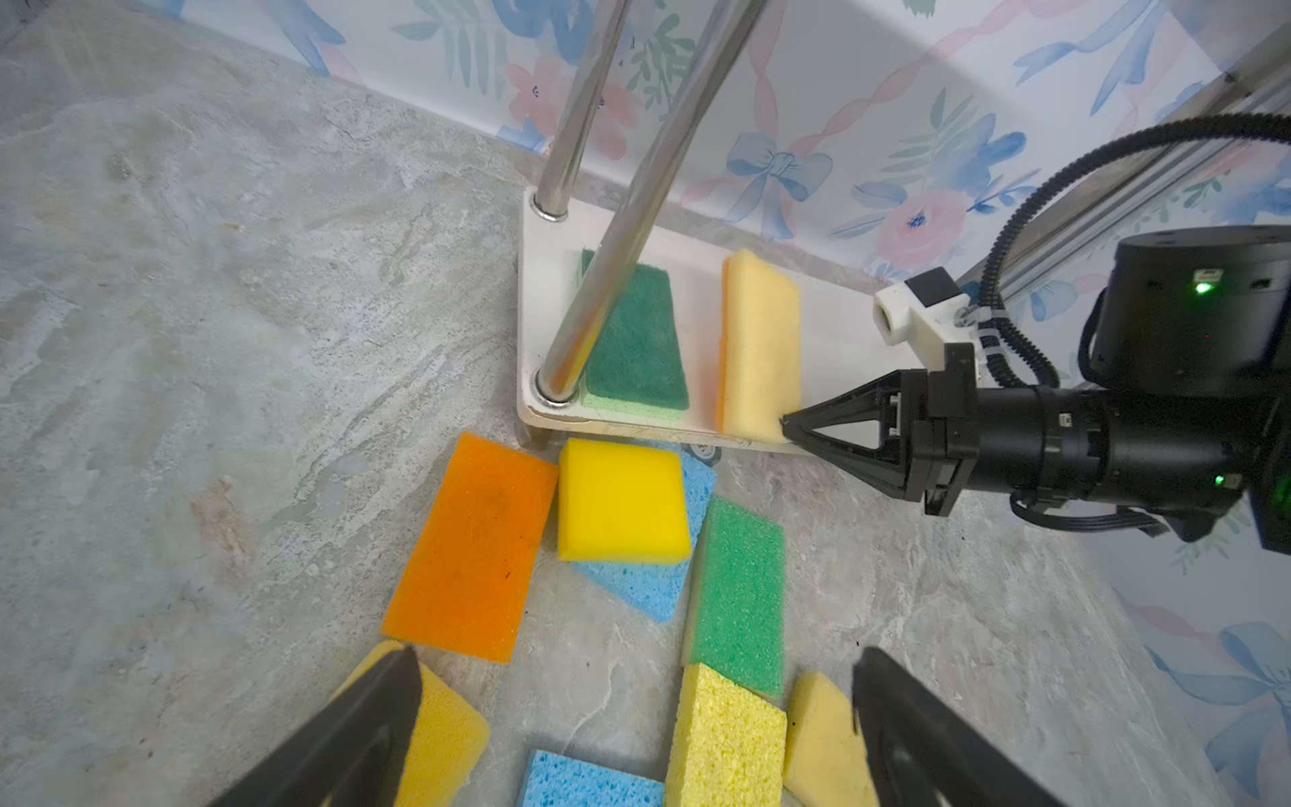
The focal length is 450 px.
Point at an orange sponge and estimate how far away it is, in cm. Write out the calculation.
Pixel: (464, 586)
Edges: (422, 532), (532, 569)
Size in pixels = √((532 - 422)² + (569 - 532)²) = 116 px
Physical size ≈ 6.5 cm
Distance from the camera = focal length × physical size / size in pixels = 450 × 6.5 / 116 = 25.2 cm
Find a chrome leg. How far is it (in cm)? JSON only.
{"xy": [728, 29], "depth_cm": 12.7}
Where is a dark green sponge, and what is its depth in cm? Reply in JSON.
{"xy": [634, 362], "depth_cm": 29.3}
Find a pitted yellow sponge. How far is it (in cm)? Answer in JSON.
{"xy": [728, 735], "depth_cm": 27.1}
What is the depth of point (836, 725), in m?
0.31
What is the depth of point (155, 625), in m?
0.21
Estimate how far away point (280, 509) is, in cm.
25.0
